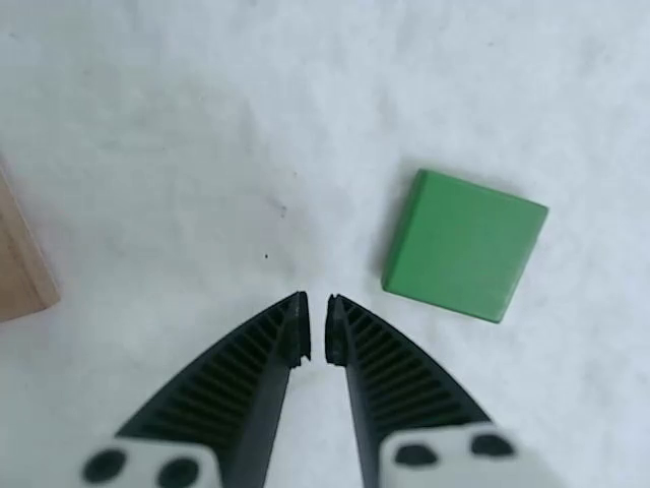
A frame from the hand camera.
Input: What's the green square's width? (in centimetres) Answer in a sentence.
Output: Side to side, the width of the green square is about 3.7 centimeters.
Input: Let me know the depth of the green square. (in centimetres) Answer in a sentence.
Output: The green square sits 12.6 centimeters from the camera.
